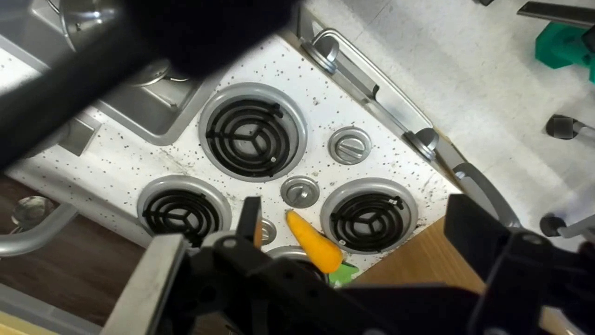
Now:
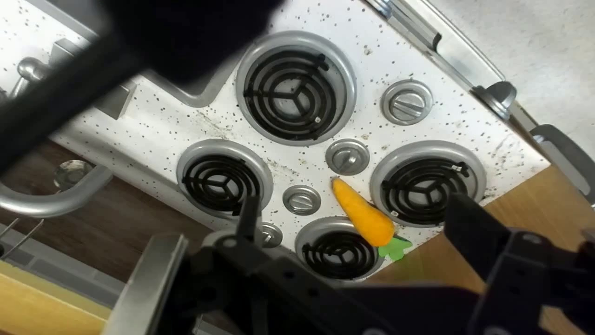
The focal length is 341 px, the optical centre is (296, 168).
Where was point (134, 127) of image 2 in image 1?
[96, 163]
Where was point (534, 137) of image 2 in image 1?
[457, 174]
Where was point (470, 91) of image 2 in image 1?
[403, 136]
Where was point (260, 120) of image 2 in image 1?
[220, 158]
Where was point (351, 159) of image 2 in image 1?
[303, 194]
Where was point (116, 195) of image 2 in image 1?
[73, 229]
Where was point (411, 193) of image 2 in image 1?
[356, 224]
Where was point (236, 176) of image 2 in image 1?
[196, 209]
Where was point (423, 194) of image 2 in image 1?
[366, 224]
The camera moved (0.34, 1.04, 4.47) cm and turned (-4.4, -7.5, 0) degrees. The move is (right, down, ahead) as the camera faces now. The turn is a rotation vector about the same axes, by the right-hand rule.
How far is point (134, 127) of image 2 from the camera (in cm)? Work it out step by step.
Same point in image 1: (96, 163)
Lens distortion: small
Without the rotation = (96, 163) rotated by (4.4, 7.5, 0) degrees = (151, 138)
Parallax in x = 151 - 134 = 17 px
Pixels from centre = 151 - 296 = -145 px
Depth = (focal length · move right - pixels from centre · move ahead) / parallax = (341 · 0.34 - (-145) · 4.47) / 17 = (115.94 - (-648.15)) / 17 = 764.09 / 17 = 44.9 cm
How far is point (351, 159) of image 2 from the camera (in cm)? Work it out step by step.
Same point in image 1: (303, 194)
Lens distortion: small
Without the rotation = (303, 194) rotated by (4.4, 7.5, 0) degrees = (348, 168)
Parallax in y = 168 - 159 = 9 px, too small to triangulate
Depth by eye ≈ 41.3 cm
